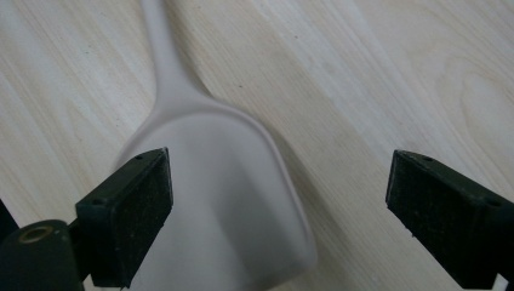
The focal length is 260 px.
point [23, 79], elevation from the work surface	0 centimetres.
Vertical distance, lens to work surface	15 centimetres.
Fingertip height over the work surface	4 centimetres.
